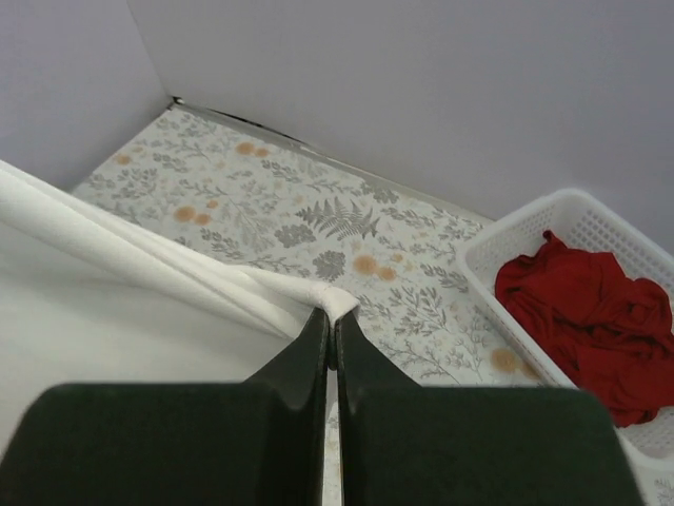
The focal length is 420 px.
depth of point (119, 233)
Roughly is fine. About 20 centimeters.
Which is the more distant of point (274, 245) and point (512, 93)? Point (274, 245).
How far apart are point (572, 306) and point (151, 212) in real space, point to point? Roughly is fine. About 74 centimeters.
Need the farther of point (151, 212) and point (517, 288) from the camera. Point (151, 212).
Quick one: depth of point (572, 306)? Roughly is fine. About 60 centimeters.
